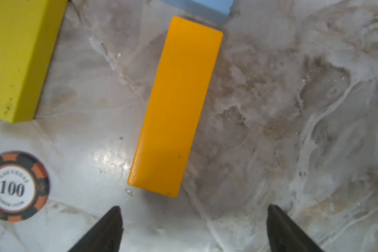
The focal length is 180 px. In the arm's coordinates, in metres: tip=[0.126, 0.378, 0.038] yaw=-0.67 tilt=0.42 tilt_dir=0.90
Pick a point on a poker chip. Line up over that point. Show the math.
Poker chip: at (14, 186)
Spot straight below the gripper: (196, 194)
Error right in the image ≈ -0.111 m
Error up in the image ≈ 0.006 m
Image right, in the arm's axes = (cos(yaw), sin(yaw)) = (cos(-0.67), sin(-0.67)) = (0.784, -0.621)
Image up, in the arm's axes = (-sin(yaw), cos(yaw)) = (0.621, 0.784)
Move = error right * image right + error up * image up = -0.111 * (0.784, -0.621) + 0.006 * (0.621, 0.784) = (-0.083, 0.074) m
Goal = tip + move = (0.126, 0.378) + (-0.083, 0.074) = (0.043, 0.452) m
Distance to move = sqrt((-0.083)^2 + 0.074^2) = 0.111 m
Lined up before moving (within 0.02 m)? 0.111 >= 0.02, so no
